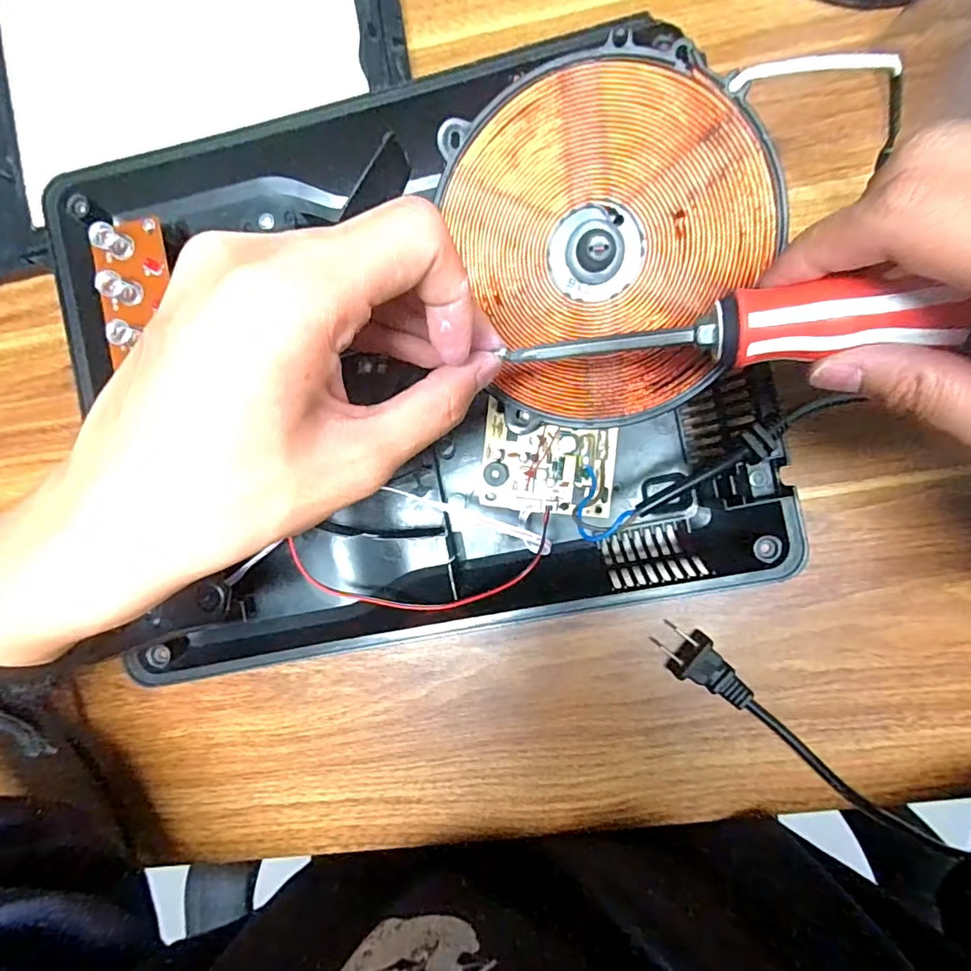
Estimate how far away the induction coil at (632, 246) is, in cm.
24.5
